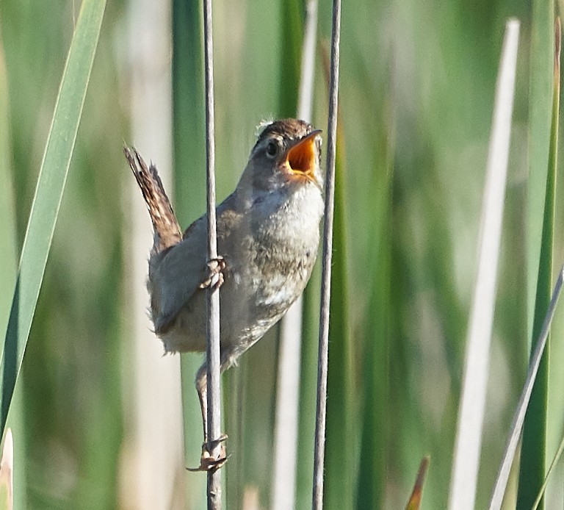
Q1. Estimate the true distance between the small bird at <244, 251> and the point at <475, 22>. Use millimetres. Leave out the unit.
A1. 97

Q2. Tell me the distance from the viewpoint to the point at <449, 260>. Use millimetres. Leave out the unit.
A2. 345

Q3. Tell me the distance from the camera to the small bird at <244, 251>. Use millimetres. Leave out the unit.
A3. 312

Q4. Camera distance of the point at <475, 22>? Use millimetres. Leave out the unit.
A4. 339

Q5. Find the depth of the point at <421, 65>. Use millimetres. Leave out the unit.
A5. 352

